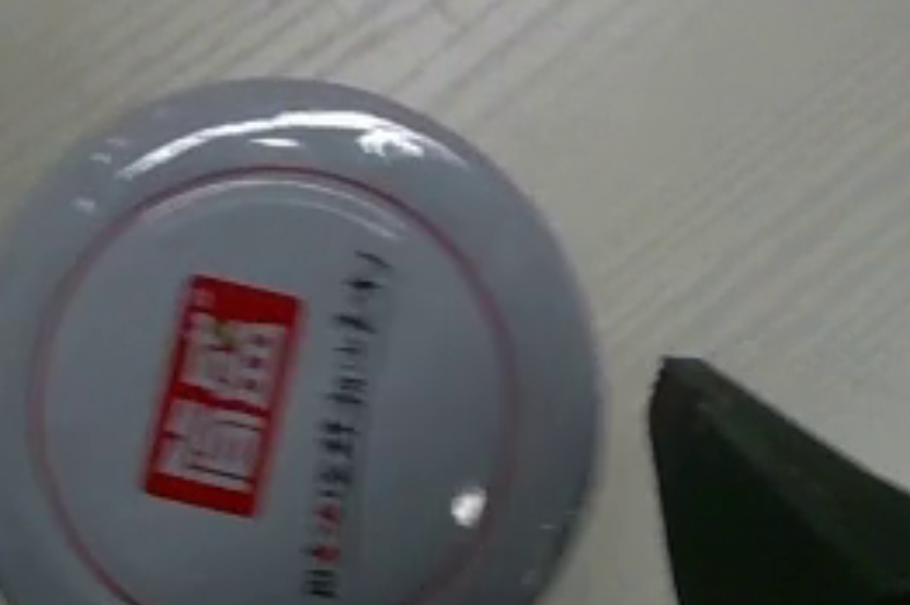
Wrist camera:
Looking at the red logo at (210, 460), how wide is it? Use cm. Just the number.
1.1
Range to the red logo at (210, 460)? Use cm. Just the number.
12.9
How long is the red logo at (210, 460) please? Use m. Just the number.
0.021
